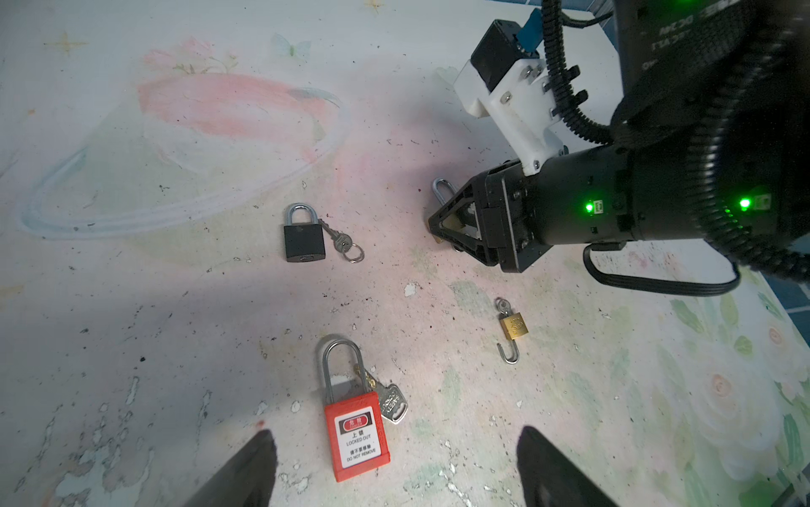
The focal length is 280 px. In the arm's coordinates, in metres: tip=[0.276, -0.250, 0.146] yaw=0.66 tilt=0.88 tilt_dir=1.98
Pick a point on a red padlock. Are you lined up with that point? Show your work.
Red padlock: at (358, 442)
Where the gripper would land if it went straight down: (343, 418)
Offset right in the picture ≈ 0.012 m
Offset up in the picture ≈ -0.014 m
Picture right, in the arm's axes = (cos(yaw), sin(yaw)) = (cos(0.66), sin(0.66)) = (0.790, 0.613)
Picture up, in the arm's axes = (-sin(yaw), cos(yaw)) = (-0.613, 0.790)
Move = offset right × picture right + offset up × picture up = 0.012 × (0.790, 0.613) + (-0.014) × (-0.613, 0.790) = (0.018, -0.004) m
Goal = tip + move = (0.276, -0.250) + (0.018, -0.004) = (0.294, -0.254) m
Length of the move = √(0.018² + (-0.004)²) = 0.018 m
Lined up (within 0.02 m)? 0.018 < 0.02, so yes
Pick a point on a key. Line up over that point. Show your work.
Key: at (392, 398)
Where the gripper would land if it went straight down: (343, 418)
Offset right in the picture ≈ 0.041 m
Offset up in the picture ≈ 0.012 m
Picture right, in the arm's axes = (cos(yaw), sin(yaw)) = (cos(0.66), sin(0.66)) = (0.790, 0.613)
Picture up, in the arm's axes = (-sin(yaw), cos(yaw)) = (-0.613, 0.790)
Move = offset right × picture right + offset up × picture up = 0.041 × (0.790, 0.613) + 0.012 × (-0.613, 0.790) = (0.025, 0.035) m
Goal = tip + move = (0.276, -0.250) + (0.025, 0.035) = (0.301, -0.215) m
Length of the move = √(0.025² + 0.035²) = 0.043 m
Lined up before the move (within 0.02 m)? 0.043 ≥ 0.02, so no
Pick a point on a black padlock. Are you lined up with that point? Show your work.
Black padlock: at (305, 247)
Where the gripper would land if it went straight down: (343, 418)
Offset right in the picture ≈ -0.038 m
Offset up in the picture ≈ 0.122 m
Picture right, in the arm's axes = (cos(yaw), sin(yaw)) = (cos(0.66), sin(0.66)) = (0.790, 0.613)
Picture up, in the arm's axes = (-sin(yaw), cos(yaw)) = (-0.613, 0.790)
Move = offset right × picture right + offset up × picture up = -0.038 × (0.790, 0.613) + 0.122 × (-0.613, 0.790) = (-0.105, 0.073) m
Goal = tip + move = (0.276, -0.250) + (-0.105, 0.073) = (0.171, -0.177) m
Length of the move = √((-0.105)² + 0.073²) = 0.128 m
Lined up (within 0.02 m)? 0.128 ≥ 0.02, so no
